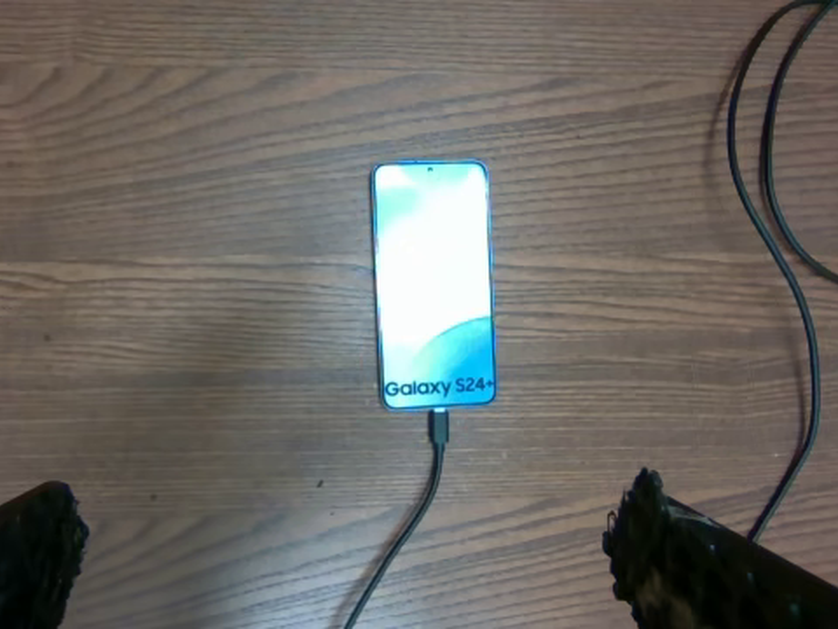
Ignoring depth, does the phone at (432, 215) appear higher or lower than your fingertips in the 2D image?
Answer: higher
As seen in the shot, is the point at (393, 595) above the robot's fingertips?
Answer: no
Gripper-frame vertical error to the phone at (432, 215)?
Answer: down 1.2 inches
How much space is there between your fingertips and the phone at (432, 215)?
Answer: around 11.4 inches
